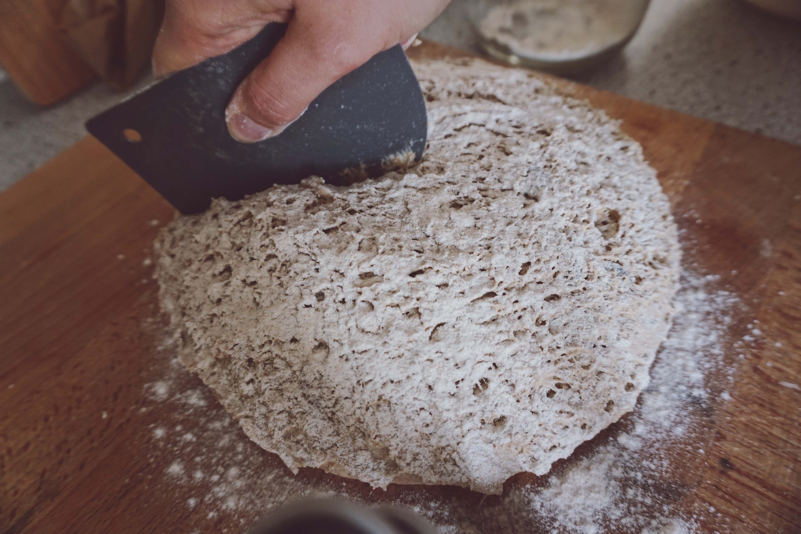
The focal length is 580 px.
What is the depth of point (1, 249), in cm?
29.6
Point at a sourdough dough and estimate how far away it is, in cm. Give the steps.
Pixel: (436, 292)
Endpoints: (187, 364), (672, 224)
Span in pixels = √((672 - 187)² + (364 - 224)²) = 505 px
Real span ≈ 20.0 cm
Distance from the camera = focal length × real span / span in pixels = 580 × 20.0 / 505 = 23.0 cm
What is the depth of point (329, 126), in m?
0.24
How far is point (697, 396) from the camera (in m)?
0.25
